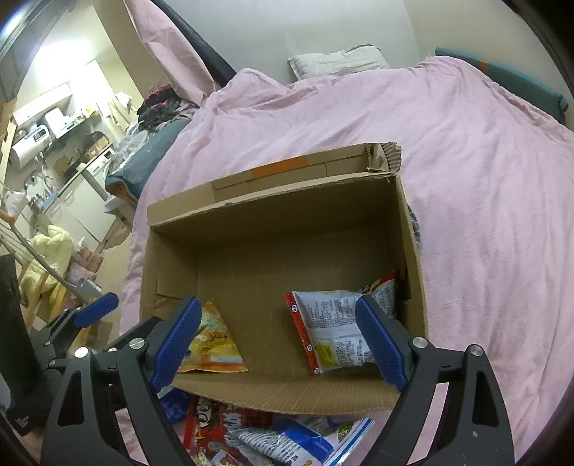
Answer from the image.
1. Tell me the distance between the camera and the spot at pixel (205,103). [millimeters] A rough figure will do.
686 millimetres
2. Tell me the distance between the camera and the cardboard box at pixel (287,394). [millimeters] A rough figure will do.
163 millimetres
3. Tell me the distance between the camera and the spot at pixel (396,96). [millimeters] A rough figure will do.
556 millimetres
